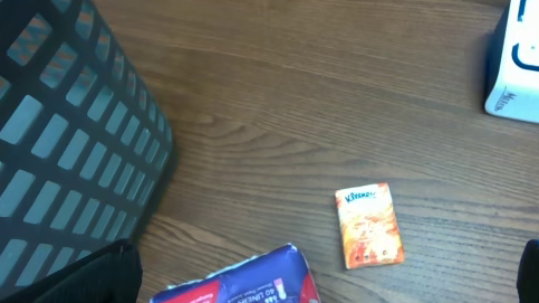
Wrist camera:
If a box is put right beside the small orange packet at pixel (364, 204) on its right-hand side in the picture, is it horizontally closer to the red-and-blue liner pack than the small orange packet at pixel (364, 204) is? No.
If the small orange packet at pixel (364, 204) were turned to face the red-and-blue liner pack, would it be facing to the left or right in the photo? Left.
